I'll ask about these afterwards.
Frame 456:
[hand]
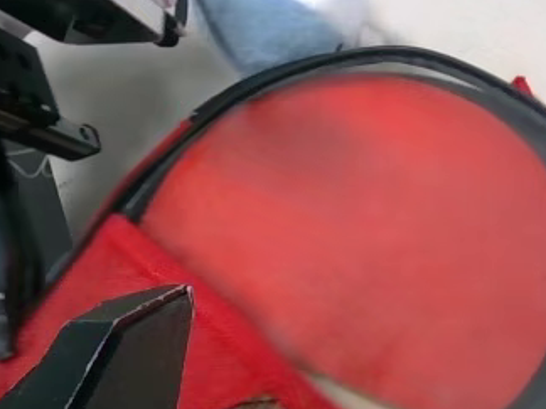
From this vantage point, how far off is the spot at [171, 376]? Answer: 9.5 cm.
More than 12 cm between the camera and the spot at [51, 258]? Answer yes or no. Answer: Yes.
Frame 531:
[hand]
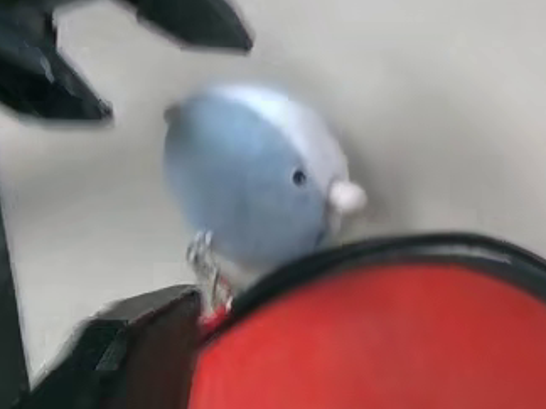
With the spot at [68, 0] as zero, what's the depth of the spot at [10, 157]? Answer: 14.0 cm.
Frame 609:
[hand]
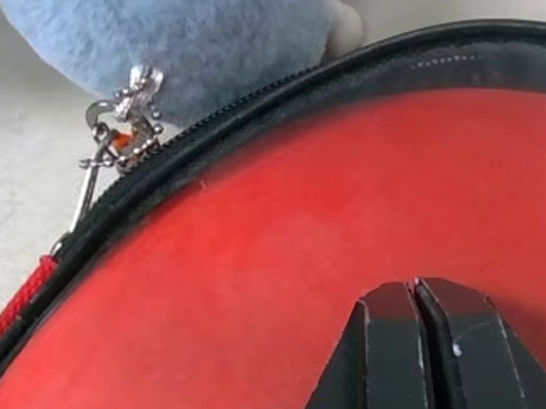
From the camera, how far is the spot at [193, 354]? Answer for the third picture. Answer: 11.3 cm.
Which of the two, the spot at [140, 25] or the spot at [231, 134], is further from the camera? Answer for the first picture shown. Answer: The spot at [231, 134].
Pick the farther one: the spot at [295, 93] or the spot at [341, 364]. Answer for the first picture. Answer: The spot at [295, 93].
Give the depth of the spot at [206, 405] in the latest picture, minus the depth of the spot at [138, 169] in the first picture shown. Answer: -17.7 cm.
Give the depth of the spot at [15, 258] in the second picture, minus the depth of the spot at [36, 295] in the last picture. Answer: 19.3 cm.
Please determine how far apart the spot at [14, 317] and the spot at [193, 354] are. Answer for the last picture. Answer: 3.9 cm.
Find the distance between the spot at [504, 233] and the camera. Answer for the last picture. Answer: 10.8 cm.
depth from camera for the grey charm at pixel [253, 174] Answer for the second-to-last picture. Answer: 24.9 cm.
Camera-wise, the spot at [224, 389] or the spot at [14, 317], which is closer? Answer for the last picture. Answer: The spot at [224, 389].
